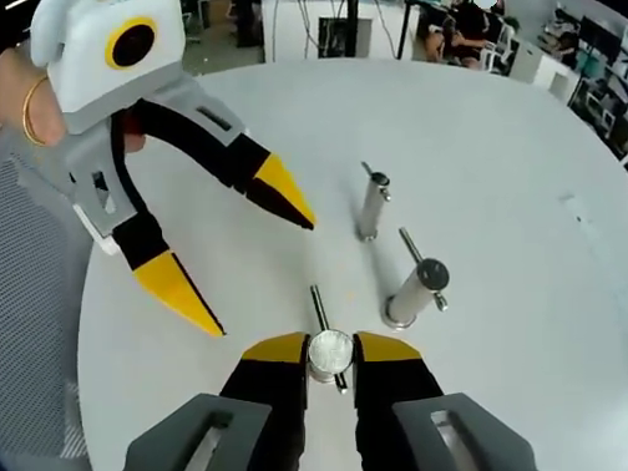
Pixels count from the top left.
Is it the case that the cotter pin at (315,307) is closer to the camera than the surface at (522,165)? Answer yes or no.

yes

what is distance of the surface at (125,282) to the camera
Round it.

7 inches

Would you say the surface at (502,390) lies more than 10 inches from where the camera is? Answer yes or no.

no

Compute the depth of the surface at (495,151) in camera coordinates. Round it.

11 inches

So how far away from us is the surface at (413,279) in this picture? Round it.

5 inches

